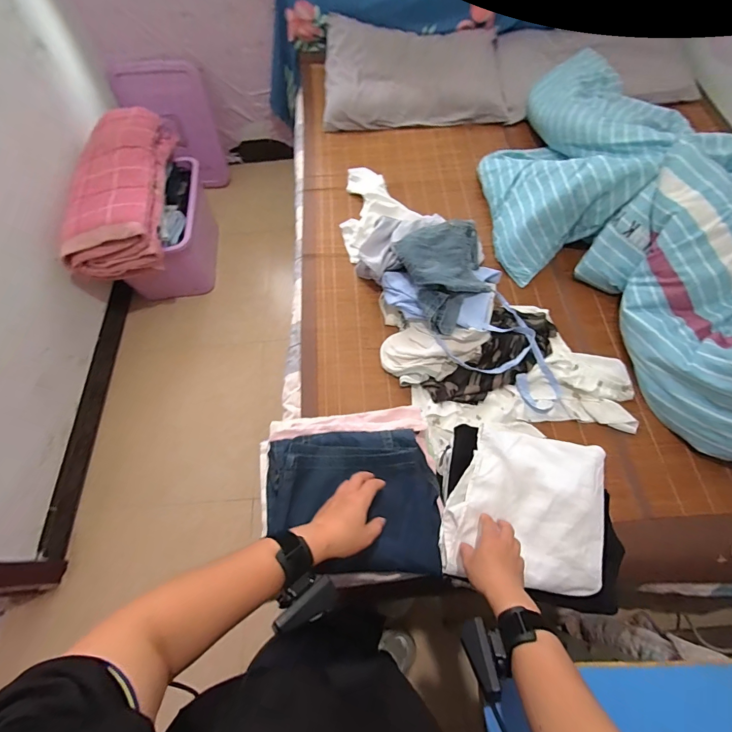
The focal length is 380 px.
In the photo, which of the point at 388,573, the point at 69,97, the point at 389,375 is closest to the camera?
the point at 388,573

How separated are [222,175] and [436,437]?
183.7 cm

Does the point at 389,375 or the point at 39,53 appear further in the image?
the point at 39,53

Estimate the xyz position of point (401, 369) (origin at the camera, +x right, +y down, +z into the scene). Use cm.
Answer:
(9.2, 0.8, 99.6)

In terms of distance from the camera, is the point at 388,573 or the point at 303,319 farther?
the point at 303,319

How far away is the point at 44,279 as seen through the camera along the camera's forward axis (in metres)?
1.296

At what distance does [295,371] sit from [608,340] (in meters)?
0.853

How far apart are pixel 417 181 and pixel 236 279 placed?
35.60 inches

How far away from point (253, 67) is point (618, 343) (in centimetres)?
187.8

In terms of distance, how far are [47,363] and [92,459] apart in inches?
14.53

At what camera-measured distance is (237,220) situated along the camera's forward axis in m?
1.940

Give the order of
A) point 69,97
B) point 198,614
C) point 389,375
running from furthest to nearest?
point 69,97
point 389,375
point 198,614

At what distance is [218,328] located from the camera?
167.0 centimetres

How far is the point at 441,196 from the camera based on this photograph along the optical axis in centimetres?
131.6

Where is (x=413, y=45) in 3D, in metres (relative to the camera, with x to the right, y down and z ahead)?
(0.185, -1.261, 1.498)

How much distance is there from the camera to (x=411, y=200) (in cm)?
131.2

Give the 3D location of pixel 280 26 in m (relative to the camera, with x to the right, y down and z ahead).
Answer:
(-0.335, -1.332, 1.491)

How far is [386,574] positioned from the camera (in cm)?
57.3

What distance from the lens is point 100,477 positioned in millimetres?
1334

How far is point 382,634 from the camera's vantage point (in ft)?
3.543

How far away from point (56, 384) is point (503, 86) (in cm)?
191.0

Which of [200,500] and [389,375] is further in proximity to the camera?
[200,500]

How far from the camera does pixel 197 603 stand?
32.0 centimetres
